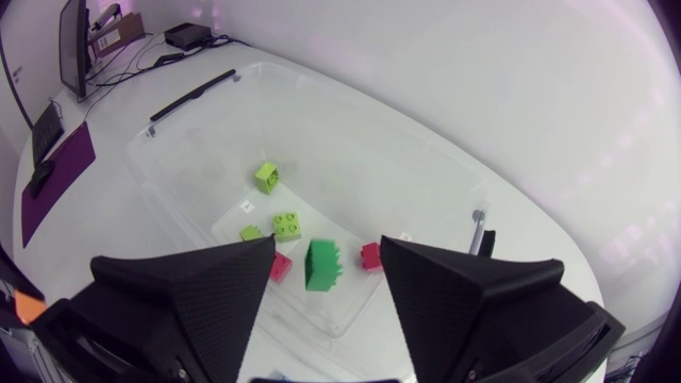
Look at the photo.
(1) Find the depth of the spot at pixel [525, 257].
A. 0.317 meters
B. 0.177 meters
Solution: A.
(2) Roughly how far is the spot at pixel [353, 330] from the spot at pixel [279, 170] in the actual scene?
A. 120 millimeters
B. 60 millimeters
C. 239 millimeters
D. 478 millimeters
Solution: C.
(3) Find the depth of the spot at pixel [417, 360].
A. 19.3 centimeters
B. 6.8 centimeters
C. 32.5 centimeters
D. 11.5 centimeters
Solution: B.
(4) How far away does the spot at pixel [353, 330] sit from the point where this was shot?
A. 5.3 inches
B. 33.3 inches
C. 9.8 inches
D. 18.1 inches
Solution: C.
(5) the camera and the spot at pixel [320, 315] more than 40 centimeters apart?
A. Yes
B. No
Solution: B.
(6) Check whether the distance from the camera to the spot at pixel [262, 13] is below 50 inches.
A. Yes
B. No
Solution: A.
